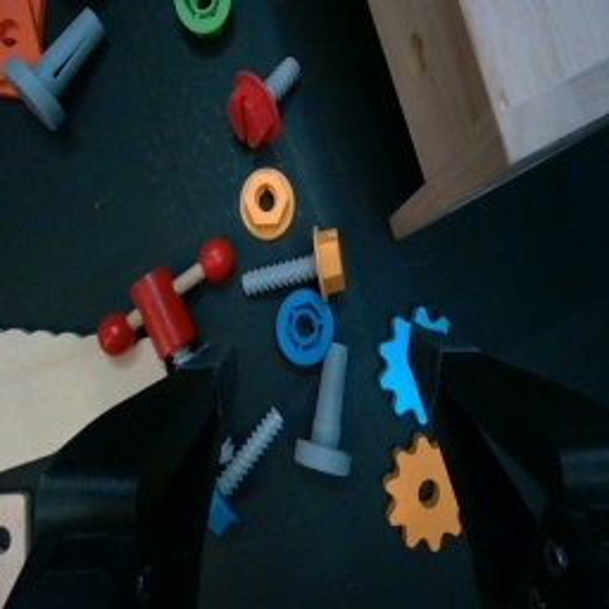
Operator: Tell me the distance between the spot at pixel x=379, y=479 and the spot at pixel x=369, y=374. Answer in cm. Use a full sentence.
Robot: The spot at pixel x=369, y=374 lies at a distance from the spot at pixel x=379, y=479 of about 4.7 centimetres.
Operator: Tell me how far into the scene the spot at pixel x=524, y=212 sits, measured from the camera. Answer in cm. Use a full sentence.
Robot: The spot at pixel x=524, y=212 lies at roughly 23.3 centimetres from the camera.
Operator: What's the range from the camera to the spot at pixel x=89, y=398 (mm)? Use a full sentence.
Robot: The z-distance from the camera to the spot at pixel x=89, y=398 is 215 millimetres.
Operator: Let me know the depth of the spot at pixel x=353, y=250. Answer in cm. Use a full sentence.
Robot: The camera is separated from the spot at pixel x=353, y=250 by 22.7 centimetres.
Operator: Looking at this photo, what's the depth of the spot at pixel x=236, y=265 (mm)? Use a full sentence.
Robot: The camera is separated from the spot at pixel x=236, y=265 by 224 millimetres.
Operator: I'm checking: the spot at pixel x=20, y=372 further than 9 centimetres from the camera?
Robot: Yes.
